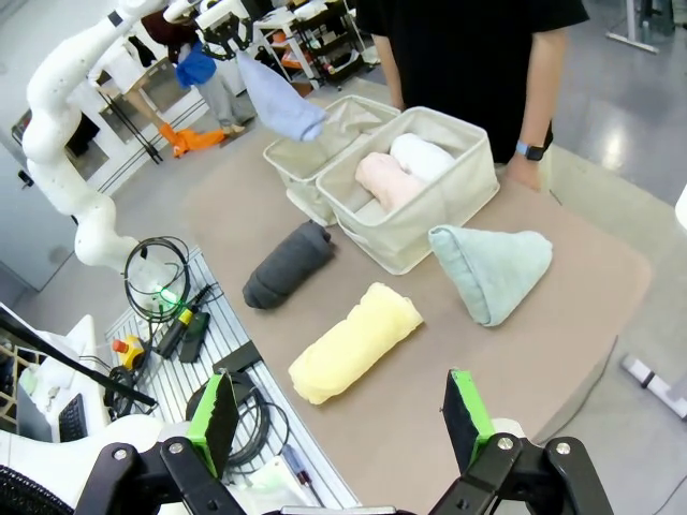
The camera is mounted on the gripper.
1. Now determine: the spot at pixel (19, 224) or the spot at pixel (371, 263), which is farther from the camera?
The spot at pixel (19, 224)
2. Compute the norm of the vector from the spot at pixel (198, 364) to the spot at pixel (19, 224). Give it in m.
Roughly 4.030 m
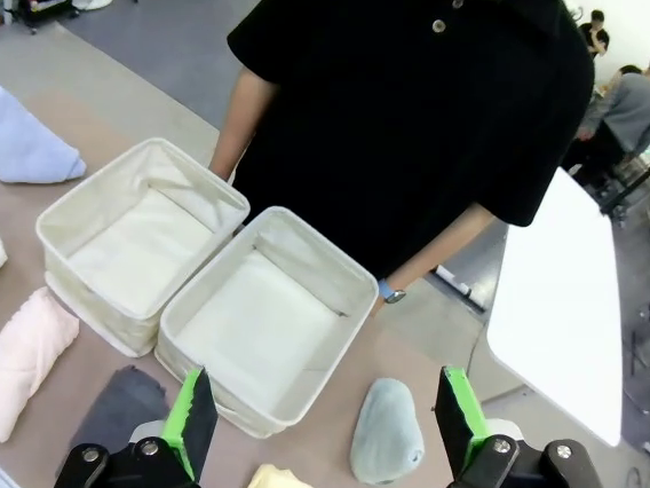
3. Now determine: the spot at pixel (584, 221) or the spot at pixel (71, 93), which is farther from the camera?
The spot at pixel (71, 93)
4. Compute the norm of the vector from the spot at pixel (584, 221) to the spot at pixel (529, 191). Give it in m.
Roughly 1.161 m
